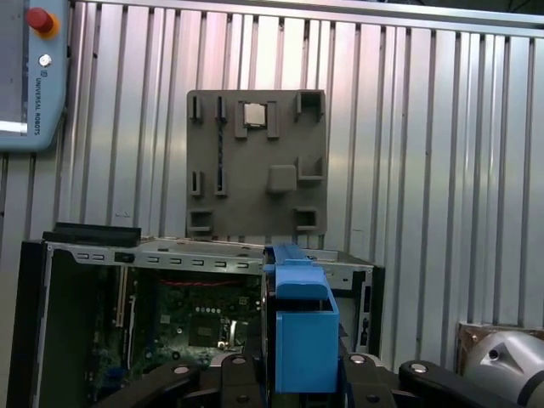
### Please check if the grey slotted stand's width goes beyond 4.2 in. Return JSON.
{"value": true}

